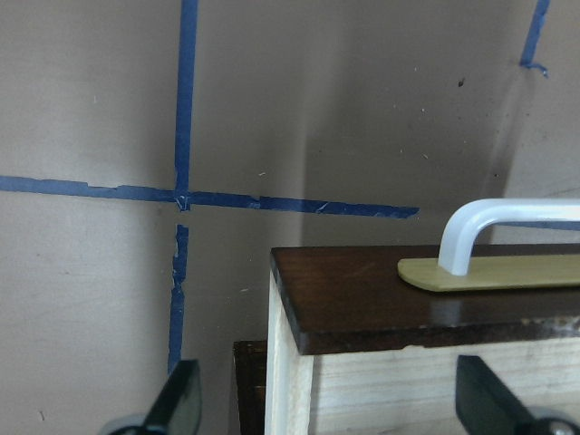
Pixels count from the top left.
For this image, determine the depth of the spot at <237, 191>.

30.6 centimetres

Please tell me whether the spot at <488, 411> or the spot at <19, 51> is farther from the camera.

The spot at <19, 51>

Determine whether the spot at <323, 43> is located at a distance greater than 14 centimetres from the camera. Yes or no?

Yes

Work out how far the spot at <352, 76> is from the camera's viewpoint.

29.3 centimetres

